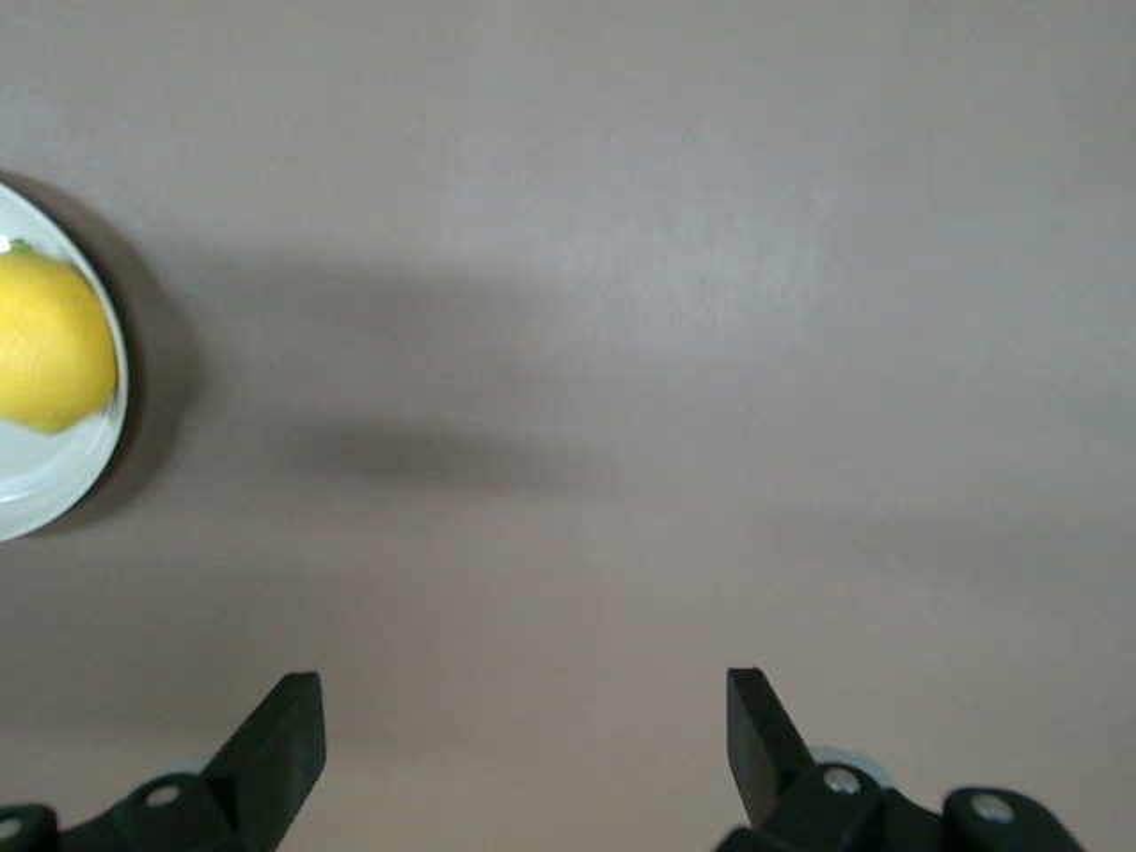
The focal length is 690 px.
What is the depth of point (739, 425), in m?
0.390
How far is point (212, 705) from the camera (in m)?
0.410
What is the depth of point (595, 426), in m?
0.386
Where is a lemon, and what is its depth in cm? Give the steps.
Position in the image: (57, 345)
Edges: (58, 261), (58, 432)
Apparent size = 432 - 261 = 171 px
Real size: about 8.3 cm
Distance = focal length * real size / apparent size = 690 * 8.3 / 171 = 33.5 cm
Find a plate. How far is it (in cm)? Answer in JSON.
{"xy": [48, 471], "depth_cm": 36.1}
